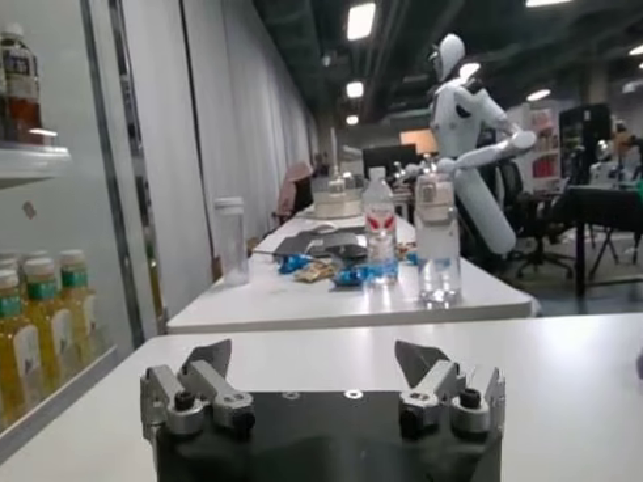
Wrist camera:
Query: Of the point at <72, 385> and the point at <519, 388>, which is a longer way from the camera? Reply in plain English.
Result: My answer is the point at <72, 385>.
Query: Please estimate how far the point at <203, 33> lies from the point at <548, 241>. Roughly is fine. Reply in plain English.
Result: Around 348 cm.
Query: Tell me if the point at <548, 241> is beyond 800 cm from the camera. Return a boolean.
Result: False
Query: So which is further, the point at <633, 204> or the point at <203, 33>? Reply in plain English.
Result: The point at <203, 33> is deeper.
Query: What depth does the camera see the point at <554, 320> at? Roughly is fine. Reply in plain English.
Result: It's about 59 cm away.
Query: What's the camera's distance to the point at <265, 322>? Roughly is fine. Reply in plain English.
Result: 69 cm or so.
